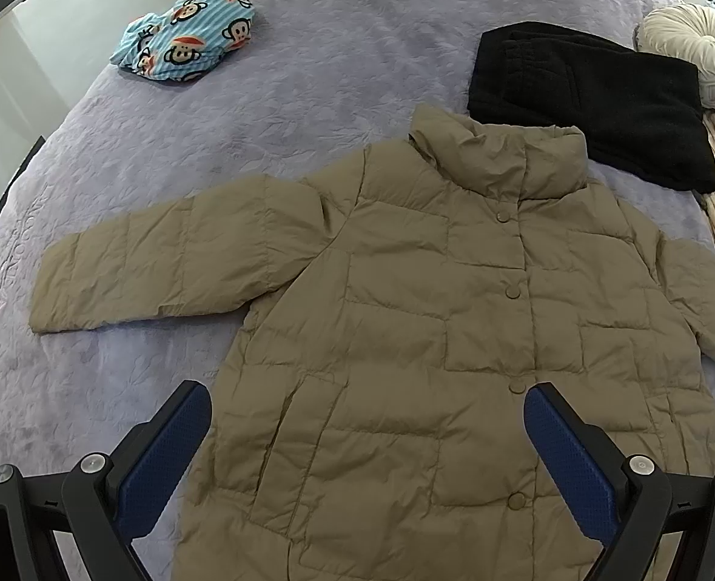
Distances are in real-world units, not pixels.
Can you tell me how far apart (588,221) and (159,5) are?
200.7 centimetres

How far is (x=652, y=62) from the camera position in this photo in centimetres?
42.5

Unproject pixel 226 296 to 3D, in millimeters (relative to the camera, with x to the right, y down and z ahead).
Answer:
(-136, 7, 377)

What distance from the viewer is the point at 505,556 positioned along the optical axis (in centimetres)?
22.6

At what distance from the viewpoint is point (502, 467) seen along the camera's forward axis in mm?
257

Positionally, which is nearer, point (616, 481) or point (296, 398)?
point (616, 481)

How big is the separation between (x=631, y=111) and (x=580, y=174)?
23.0 cm

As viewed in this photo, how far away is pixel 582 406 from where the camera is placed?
0.288 metres

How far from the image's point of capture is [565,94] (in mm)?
457

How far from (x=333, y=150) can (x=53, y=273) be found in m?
0.434

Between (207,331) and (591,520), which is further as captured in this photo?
(207,331)

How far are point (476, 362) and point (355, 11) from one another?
75.1cm

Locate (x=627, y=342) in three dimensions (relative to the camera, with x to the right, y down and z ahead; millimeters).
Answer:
(278, 57, 313)

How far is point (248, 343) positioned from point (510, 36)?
2.159 feet

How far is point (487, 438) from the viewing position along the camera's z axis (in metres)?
0.273

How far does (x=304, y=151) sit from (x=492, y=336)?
1.098 ft

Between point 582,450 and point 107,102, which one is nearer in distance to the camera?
point 582,450

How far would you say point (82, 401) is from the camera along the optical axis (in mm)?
338

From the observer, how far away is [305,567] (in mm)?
252

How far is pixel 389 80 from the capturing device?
0.550m

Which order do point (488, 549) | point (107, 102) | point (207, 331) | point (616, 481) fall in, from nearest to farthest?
point (616, 481)
point (488, 549)
point (207, 331)
point (107, 102)

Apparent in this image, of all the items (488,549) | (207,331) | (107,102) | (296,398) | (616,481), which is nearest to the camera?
(616,481)

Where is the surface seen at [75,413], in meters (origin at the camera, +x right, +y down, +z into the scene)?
(-0.329, 0.148, 0.331)
